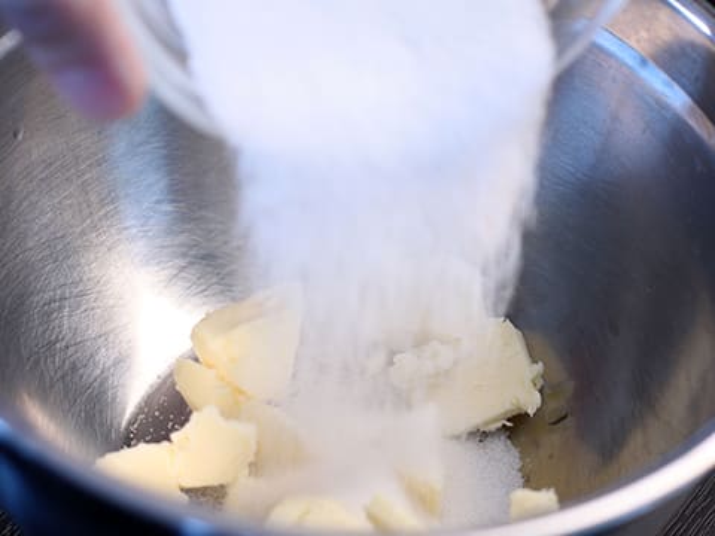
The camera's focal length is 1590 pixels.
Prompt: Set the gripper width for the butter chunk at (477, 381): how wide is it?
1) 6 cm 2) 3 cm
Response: 2

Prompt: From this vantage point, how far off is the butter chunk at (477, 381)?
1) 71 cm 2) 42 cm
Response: 2

